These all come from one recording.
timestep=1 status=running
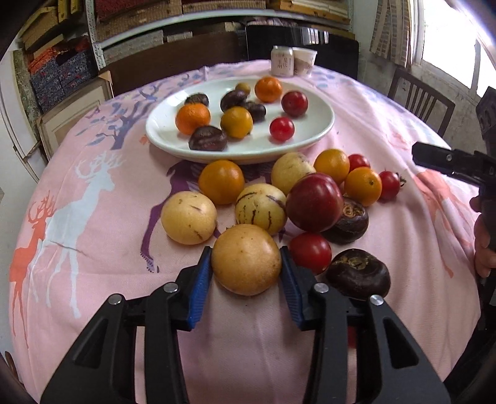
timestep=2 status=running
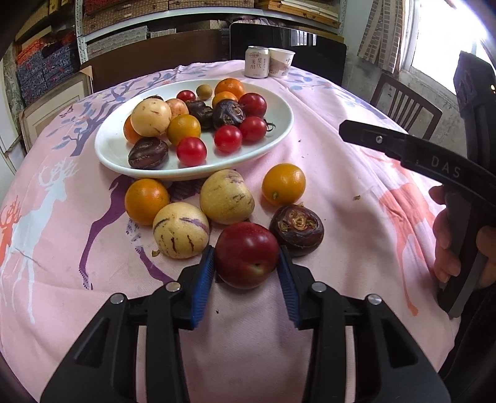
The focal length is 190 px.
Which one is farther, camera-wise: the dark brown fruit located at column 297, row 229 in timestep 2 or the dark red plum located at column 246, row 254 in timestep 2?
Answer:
dark brown fruit
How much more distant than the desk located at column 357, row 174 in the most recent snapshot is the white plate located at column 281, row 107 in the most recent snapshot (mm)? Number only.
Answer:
46
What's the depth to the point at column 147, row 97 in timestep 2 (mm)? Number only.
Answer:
251
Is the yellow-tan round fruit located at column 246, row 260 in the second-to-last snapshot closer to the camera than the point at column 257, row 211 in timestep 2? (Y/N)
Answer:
Y
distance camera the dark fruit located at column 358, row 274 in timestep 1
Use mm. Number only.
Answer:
94
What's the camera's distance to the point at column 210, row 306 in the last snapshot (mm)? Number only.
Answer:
110
